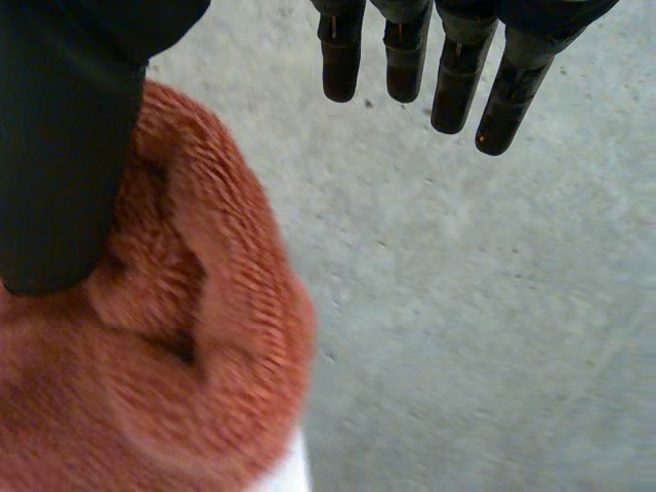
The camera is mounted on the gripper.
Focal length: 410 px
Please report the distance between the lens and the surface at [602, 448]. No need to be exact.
Approximately 0.68 metres.
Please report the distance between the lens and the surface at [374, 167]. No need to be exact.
Approximately 0.49 metres.
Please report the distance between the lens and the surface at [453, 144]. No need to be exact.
Approximately 0.49 metres.
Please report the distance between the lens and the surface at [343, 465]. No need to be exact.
Approximately 0.62 metres.
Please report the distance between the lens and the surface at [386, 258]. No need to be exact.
Approximately 0.53 metres.
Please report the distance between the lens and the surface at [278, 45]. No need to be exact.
Approximately 0.44 metres.
